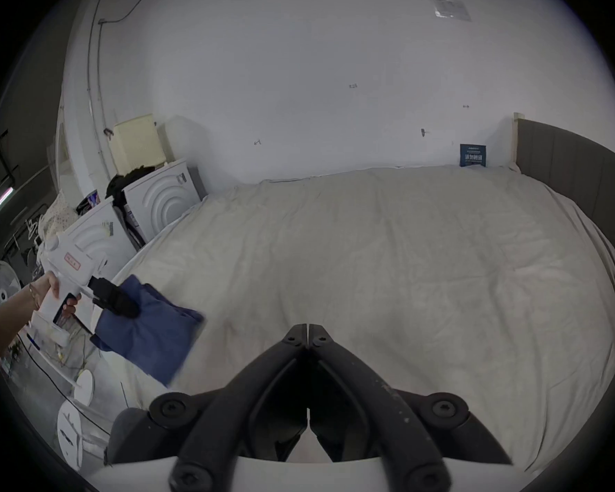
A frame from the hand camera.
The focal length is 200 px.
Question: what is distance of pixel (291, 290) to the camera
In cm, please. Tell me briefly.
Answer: Depth: 36.8 centimeters.

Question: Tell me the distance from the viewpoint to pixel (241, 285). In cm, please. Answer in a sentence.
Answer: The depth is 40.9 centimeters.

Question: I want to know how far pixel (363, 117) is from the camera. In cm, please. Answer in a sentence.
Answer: The camera is 86.2 centimeters from pixel (363, 117).

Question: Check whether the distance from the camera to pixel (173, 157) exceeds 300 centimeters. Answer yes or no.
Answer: No.

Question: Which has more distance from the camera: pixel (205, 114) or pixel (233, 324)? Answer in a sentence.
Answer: Pixel (205, 114) is farther.

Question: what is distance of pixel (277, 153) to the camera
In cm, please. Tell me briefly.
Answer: Maybe 112.6 centimeters.

